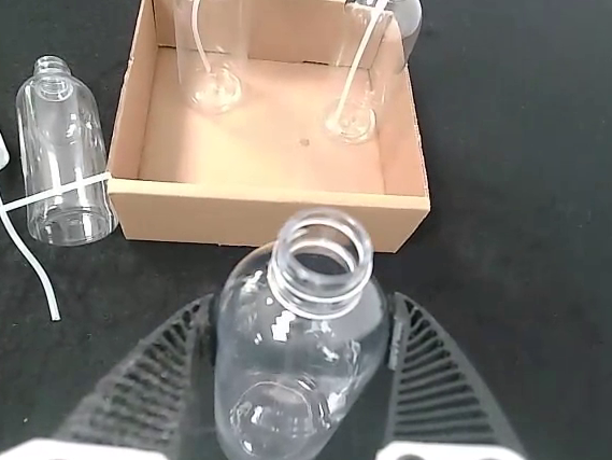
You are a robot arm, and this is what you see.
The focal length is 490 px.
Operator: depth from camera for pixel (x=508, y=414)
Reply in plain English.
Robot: Pixel (x=508, y=414) appears at a camera distance of 24.8 cm.
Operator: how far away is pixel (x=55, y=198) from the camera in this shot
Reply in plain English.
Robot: The z-distance from the camera to pixel (x=55, y=198) is 23.7 cm.
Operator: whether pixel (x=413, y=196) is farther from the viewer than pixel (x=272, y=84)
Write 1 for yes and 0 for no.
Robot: 0
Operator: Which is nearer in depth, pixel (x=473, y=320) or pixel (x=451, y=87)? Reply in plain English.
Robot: For pixel (x=473, y=320) versus pixel (x=451, y=87), closer to the camera is pixel (x=473, y=320).
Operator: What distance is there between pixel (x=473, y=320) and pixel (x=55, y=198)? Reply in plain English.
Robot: A straight line from pixel (x=473, y=320) to pixel (x=55, y=198) would be 22.4 cm long.
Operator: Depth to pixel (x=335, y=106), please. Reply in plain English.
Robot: In this image, the depth of pixel (x=335, y=106) is roughly 30.7 cm.
